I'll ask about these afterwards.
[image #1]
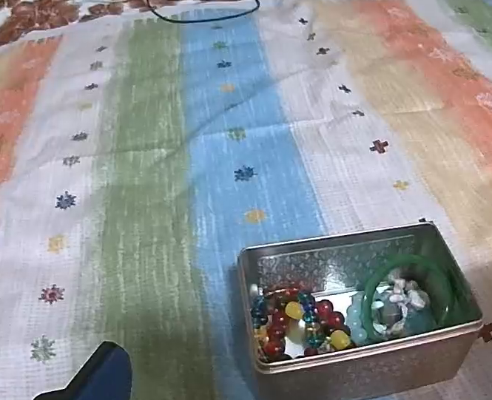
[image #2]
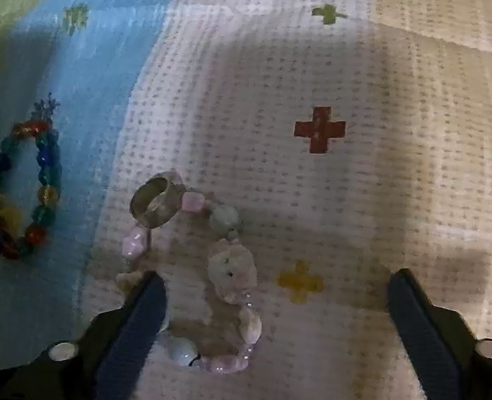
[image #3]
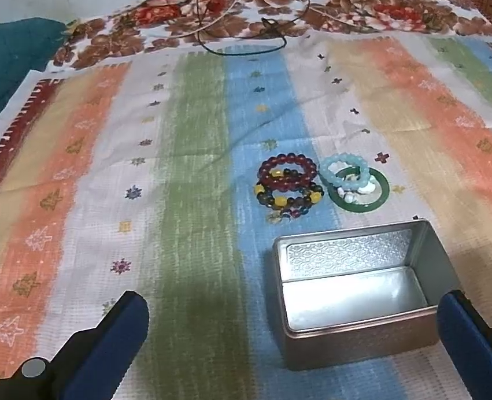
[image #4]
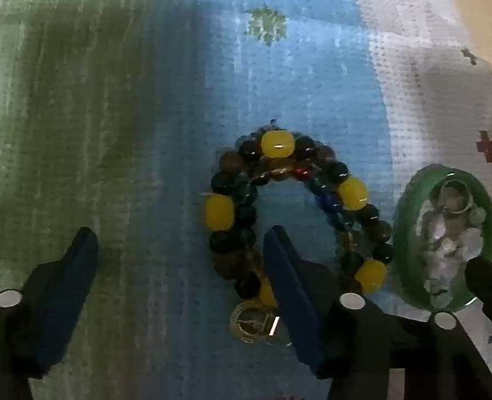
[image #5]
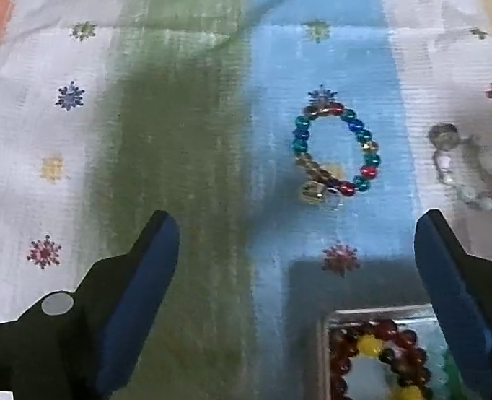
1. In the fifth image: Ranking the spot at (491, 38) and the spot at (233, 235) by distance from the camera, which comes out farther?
spot at (491, 38)
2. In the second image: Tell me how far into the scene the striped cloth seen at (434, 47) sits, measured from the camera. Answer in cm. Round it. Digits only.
14
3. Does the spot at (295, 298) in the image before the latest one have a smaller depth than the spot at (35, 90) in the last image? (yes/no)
Yes
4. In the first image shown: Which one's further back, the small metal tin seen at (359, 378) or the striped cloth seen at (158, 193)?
striped cloth
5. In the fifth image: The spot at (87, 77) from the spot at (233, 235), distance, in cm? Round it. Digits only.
16
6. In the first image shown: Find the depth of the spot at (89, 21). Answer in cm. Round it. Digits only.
78
